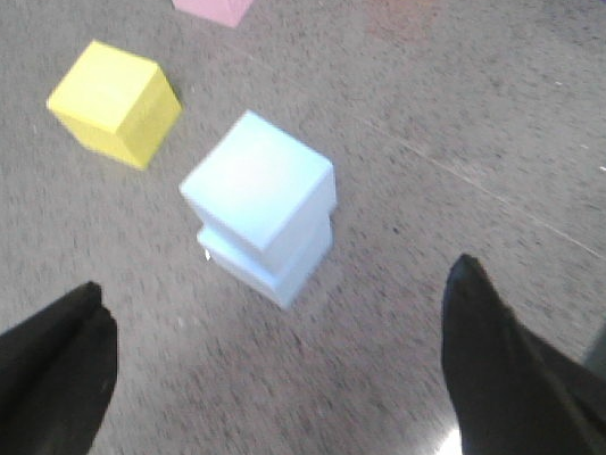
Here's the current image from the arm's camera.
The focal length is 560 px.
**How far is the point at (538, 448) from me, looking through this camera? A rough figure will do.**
8 centimeters.

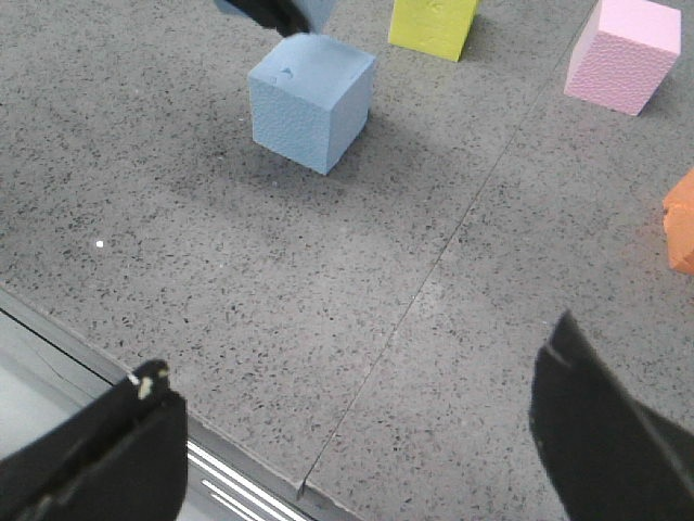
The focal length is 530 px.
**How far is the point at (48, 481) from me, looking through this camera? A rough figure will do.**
7 centimeters.

